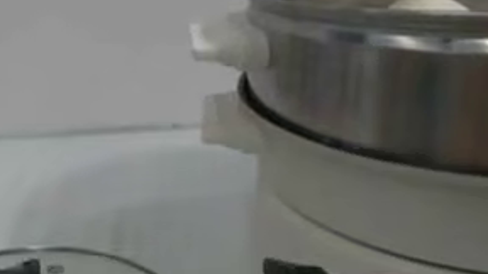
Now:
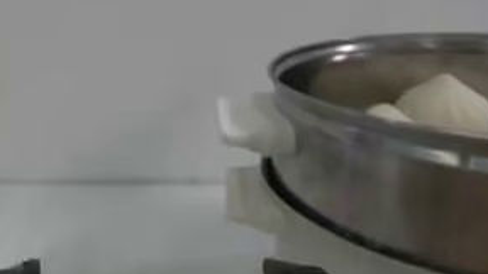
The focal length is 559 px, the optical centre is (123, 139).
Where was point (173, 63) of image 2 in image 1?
[150, 5]
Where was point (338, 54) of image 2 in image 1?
out of view
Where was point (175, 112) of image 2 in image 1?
[155, 56]
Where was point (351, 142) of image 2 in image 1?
[327, 41]
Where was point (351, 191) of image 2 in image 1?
[330, 95]
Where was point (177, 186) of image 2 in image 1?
[161, 132]
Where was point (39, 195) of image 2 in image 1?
[21, 148]
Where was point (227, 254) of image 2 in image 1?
[213, 192]
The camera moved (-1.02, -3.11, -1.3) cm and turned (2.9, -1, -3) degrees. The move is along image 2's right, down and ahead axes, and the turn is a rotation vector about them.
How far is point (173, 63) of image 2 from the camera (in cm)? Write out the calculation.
Same point in image 1: (150, 5)
Lens distortion: small
Corrected for the turn = (150, 5) rotated by (-2.9, 1, 3) degrees = (166, 36)
Disparity in y = 36 − 63 = -27 px
Pixels from centre = 36 − 139 = -103 px
Depth = (focal length × move down − pixels from centre × move ahead) / disparity = (559 × (-3.11) − (-103) × (-1.3)) / (-27) = (-1738.49 − 133.9) / (-27) = -1872.39 / (-27) = 69.3 cm
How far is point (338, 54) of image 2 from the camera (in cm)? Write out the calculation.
Same point in image 1: out of view, so can't triangulate
Depth by eye ≈ 45.9 cm
